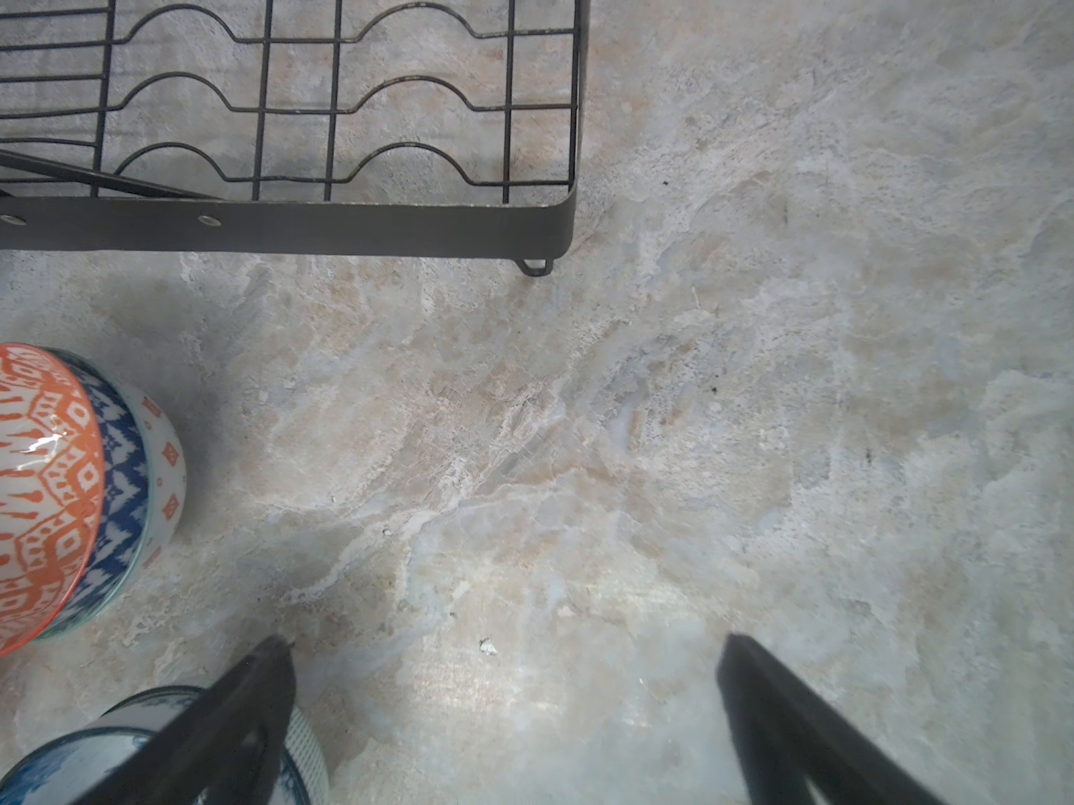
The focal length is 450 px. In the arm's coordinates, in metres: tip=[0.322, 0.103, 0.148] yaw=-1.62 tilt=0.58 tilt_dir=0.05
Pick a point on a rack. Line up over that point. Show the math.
Rack: at (92, 127)
Going straight down, the gripper lands at: (534, 539)
Error right in the picture ~ -0.260 m
Error up in the picture ~ 0.219 m
Picture right, in the arm's axes = (cos(yaw), sin(yaw)) = (cos(-1.62), sin(-1.62)) = (-0.049, -0.999)
Picture up, in the arm's axes = (-sin(yaw), cos(yaw)) = (0.999, -0.049)
Move = error right * picture right + error up * picture up = -0.260 * (-0.049, -0.999) + 0.219 * (0.999, -0.049) = (0.232, 0.249) m
Target = tip + move = (0.322, 0.103) + (0.232, 0.249) = (0.554, 0.352) m
Length of the move = sqrt(0.232**2 + 0.249**2) = 0.340 m
Lined up before moving (within 0.02 m)? 0.340 >= 0.02, so no
